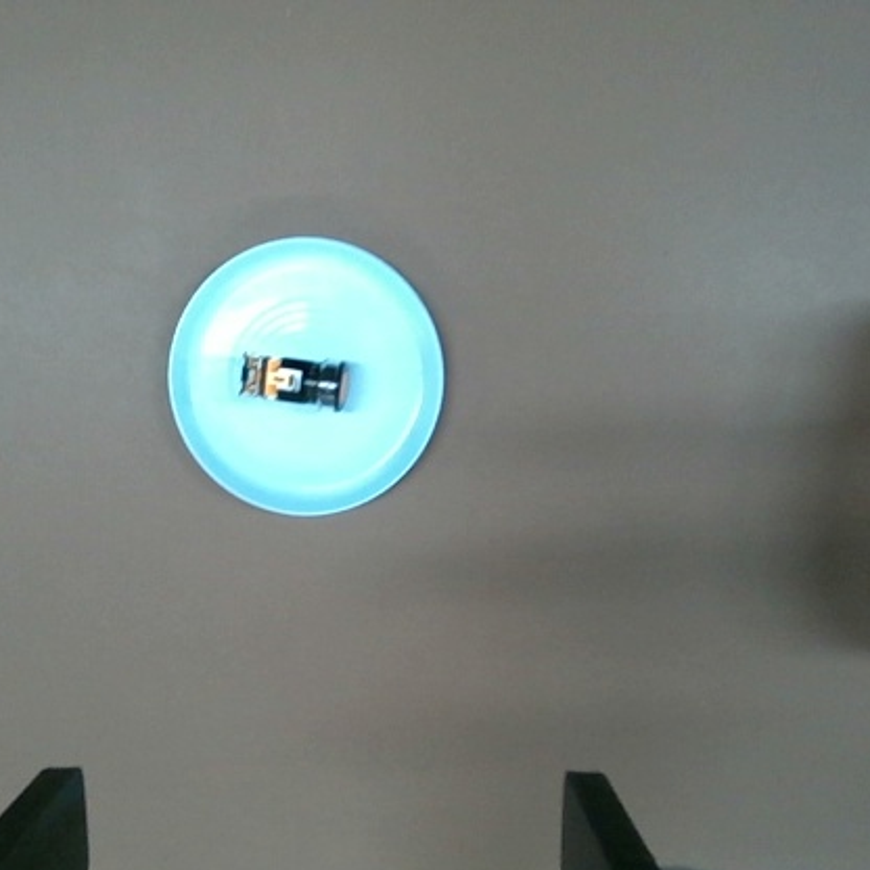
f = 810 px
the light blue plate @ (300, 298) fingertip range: 43.9 centimeters.
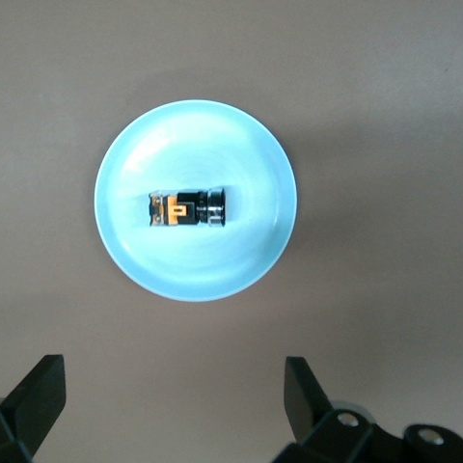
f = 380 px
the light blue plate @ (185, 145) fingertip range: 23.0 centimeters.
